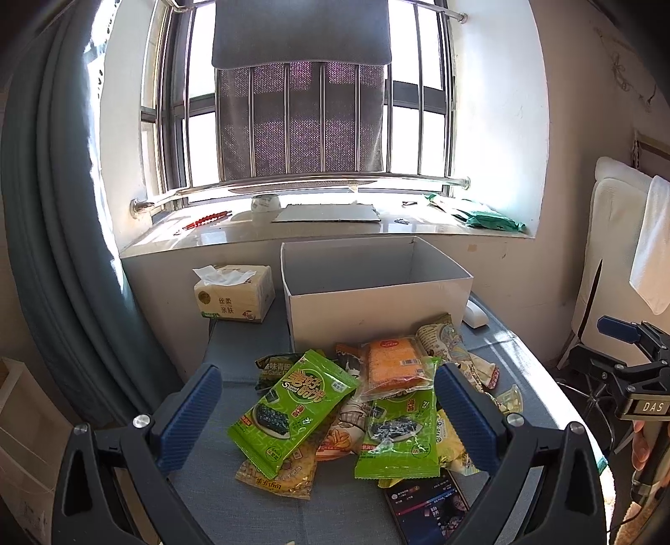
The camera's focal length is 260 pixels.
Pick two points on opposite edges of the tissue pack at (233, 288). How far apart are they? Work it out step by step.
Physical span ~ 10.6 cm
Opposite edges: (233, 320), (234, 265)
Apparent span = sqrt((234 - 233)**2 + (320 - 265)**2) = 55 px
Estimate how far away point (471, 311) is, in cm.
44.9
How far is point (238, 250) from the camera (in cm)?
52.3
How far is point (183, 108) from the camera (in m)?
0.71
